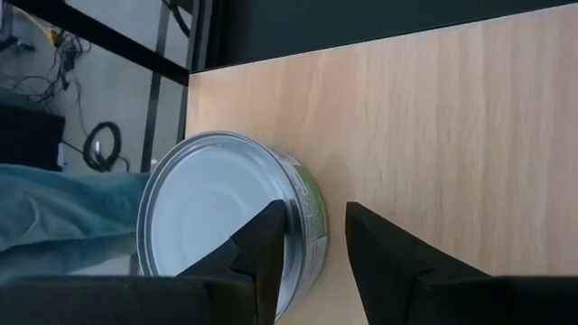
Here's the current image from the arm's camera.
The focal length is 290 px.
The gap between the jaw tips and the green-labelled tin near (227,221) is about 1.5 inches.
